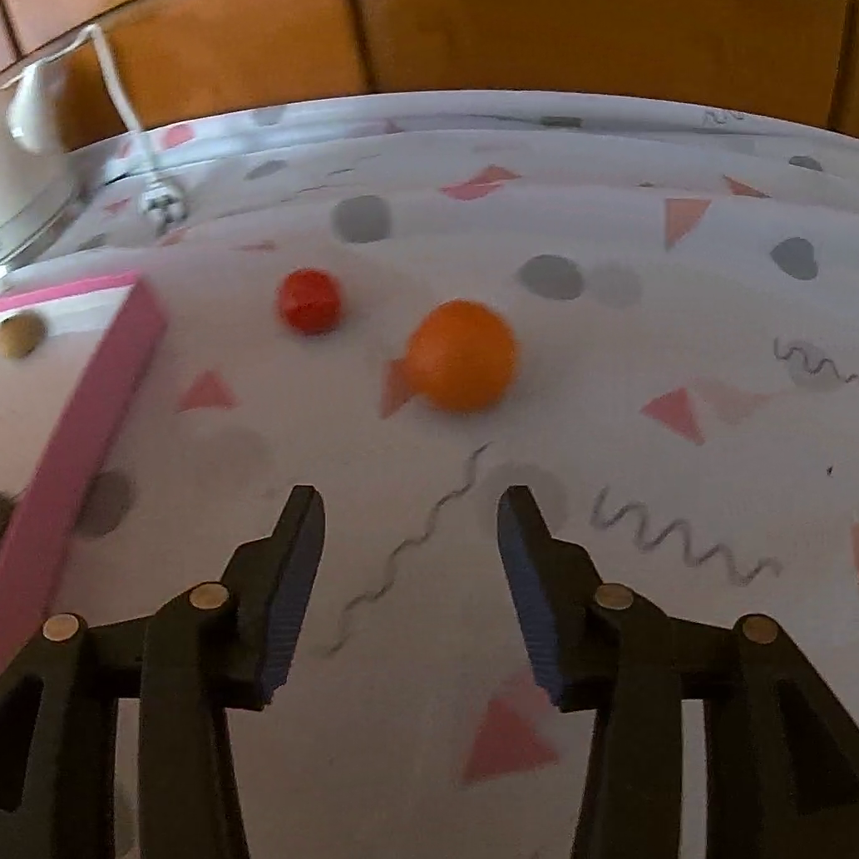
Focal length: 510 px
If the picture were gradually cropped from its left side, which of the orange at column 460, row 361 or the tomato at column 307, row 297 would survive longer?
the orange
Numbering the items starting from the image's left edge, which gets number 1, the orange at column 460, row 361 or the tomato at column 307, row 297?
the tomato
